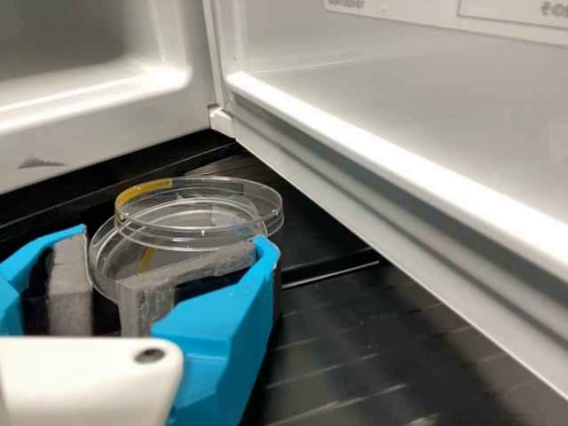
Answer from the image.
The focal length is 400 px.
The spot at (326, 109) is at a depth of 16.1 cm.
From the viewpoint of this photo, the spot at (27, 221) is 23.1 cm away.
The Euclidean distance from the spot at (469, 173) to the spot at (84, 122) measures 21.8 cm.
